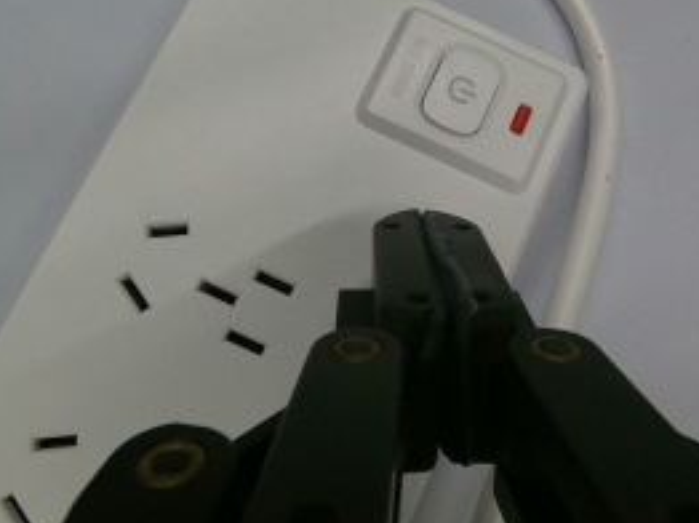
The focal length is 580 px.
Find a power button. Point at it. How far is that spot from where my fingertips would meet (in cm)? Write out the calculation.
Where the fingertips would meet: pixel (433, 266), depth ≈ 11.2 cm
Power button: pixel (465, 81), depth ≈ 11.9 cm
Ahead = object depth - fingertip depth = 11.9 - 11.2 = 0.7 cm
Right of the fingertips ≈ 0.7 cm
Down from the fingertips ≈ -3.8 cm
Distance = √(ahead² + right² + down²) = √(0.7² + 0.7² + (-3.8)²) = 3.9 cm
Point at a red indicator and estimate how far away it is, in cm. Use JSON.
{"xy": [521, 118], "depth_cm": 11.9}
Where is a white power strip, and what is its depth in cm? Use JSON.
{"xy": [337, 105], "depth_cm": 11.9}
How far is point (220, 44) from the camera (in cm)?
12.0
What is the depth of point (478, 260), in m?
0.087
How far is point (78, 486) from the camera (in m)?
0.105
